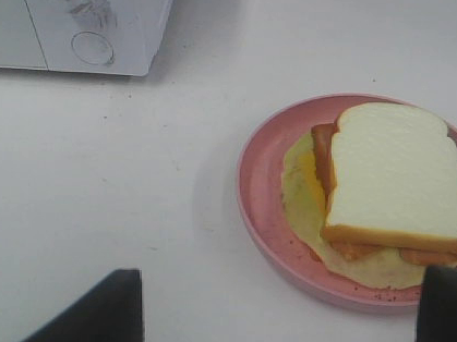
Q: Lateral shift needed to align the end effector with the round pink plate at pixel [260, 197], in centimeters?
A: From here, 1.0 cm to the left.
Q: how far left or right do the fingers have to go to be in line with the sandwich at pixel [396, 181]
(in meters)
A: It's 0.089 m to the right.
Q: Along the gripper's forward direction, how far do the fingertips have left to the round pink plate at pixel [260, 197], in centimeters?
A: Still 29.5 cm.
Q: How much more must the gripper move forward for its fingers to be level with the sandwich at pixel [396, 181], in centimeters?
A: The sandwich at pixel [396, 181]: 26.2 cm.
